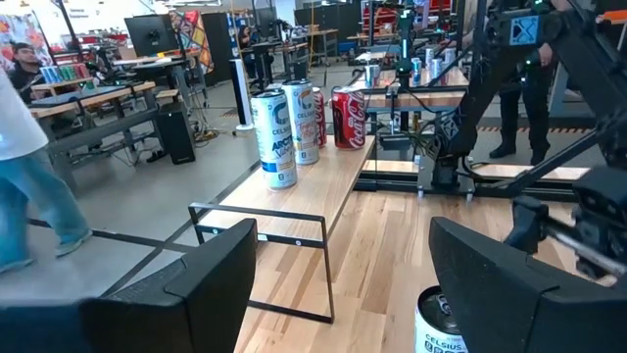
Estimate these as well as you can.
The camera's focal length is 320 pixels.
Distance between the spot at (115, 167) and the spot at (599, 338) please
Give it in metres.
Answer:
Around 4.295 metres, point to point.
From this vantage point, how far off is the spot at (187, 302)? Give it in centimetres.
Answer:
I'd estimate 6.1 centimetres.
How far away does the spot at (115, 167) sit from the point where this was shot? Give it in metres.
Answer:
Estimated at 3.634 metres.
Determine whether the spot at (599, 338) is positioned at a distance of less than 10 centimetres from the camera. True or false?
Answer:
true
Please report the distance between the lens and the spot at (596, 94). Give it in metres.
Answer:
About 0.370 metres.
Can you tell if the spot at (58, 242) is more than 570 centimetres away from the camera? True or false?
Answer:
false
